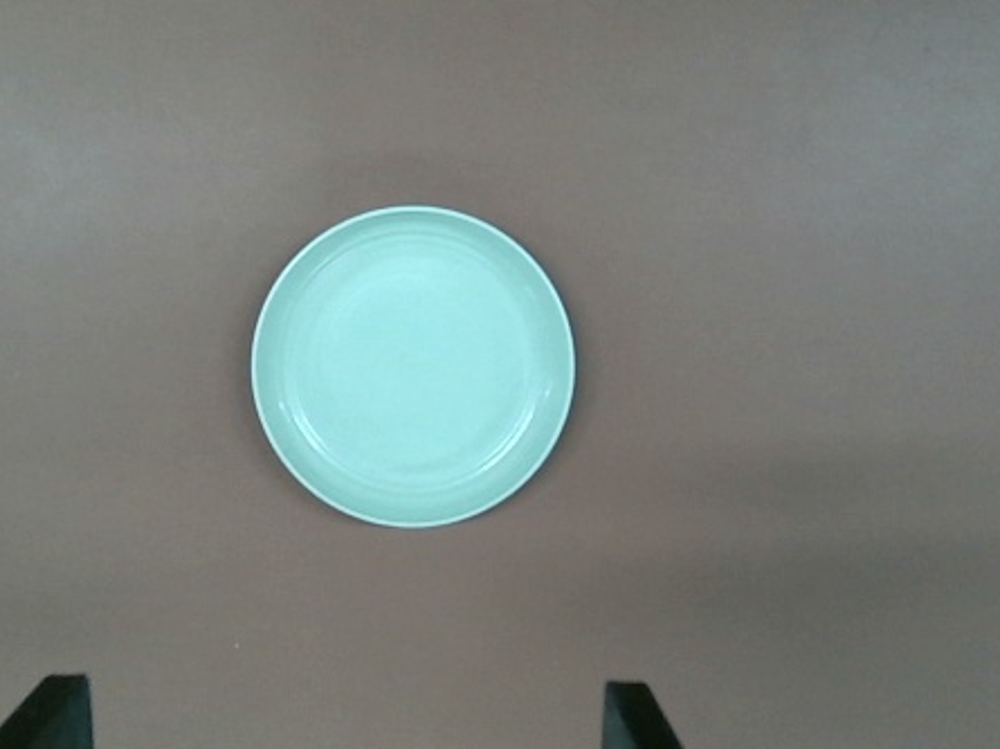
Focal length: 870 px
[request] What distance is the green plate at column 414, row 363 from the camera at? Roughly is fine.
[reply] 22in
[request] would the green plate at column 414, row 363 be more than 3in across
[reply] yep
